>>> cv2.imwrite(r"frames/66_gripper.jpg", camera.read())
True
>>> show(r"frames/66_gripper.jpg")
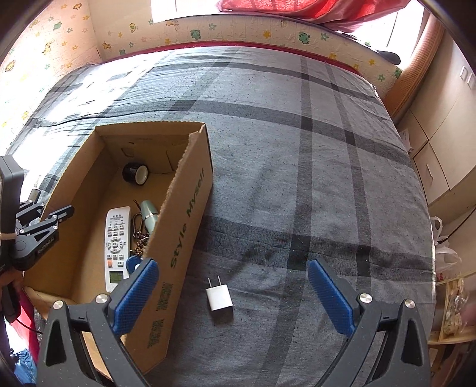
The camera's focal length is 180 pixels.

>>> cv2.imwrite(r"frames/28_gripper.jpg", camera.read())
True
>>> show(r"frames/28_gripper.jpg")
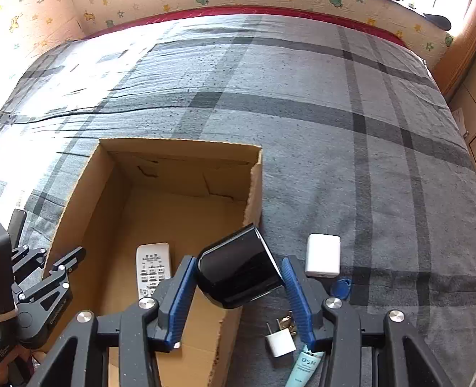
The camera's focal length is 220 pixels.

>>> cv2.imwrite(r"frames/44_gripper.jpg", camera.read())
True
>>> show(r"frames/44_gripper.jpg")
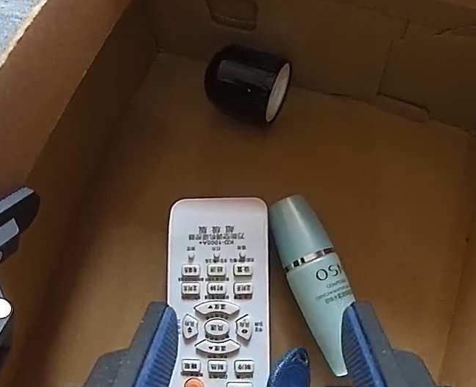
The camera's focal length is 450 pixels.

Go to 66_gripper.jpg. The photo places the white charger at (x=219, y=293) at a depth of 8.1 inches.
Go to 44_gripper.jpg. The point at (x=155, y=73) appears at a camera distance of 10.7 inches.
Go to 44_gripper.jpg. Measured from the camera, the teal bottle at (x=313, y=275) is 7.8 inches away.
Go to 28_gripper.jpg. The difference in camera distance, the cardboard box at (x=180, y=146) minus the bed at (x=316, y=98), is -6.9 inches.
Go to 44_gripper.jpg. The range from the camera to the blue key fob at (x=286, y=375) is 7.5 inches.
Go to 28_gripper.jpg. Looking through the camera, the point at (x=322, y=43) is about 20.3 inches away.
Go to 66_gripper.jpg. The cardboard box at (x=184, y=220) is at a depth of 7.8 inches.
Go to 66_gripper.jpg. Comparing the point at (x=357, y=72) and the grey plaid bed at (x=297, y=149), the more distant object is the point at (x=357, y=72).
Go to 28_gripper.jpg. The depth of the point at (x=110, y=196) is 10.9 inches.
